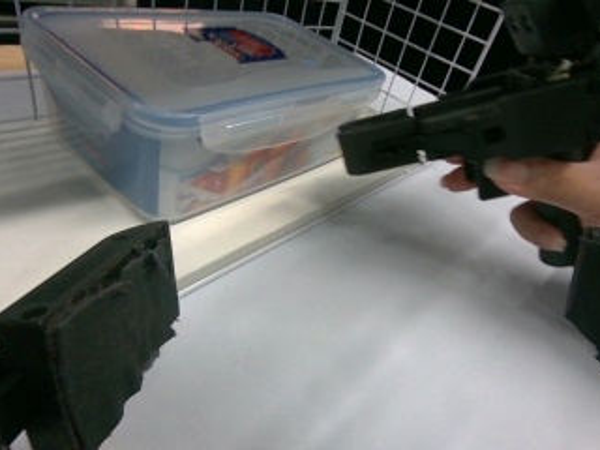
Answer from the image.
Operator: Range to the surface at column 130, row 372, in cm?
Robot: 7.3
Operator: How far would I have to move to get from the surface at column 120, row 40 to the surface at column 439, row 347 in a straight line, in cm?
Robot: 23.6
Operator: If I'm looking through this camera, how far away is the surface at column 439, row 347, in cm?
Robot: 21.9
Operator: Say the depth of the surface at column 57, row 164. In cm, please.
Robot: 24.1
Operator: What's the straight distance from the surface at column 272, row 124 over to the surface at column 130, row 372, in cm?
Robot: 17.1
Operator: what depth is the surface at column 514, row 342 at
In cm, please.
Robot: 23.4
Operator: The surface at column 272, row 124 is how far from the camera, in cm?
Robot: 22.3
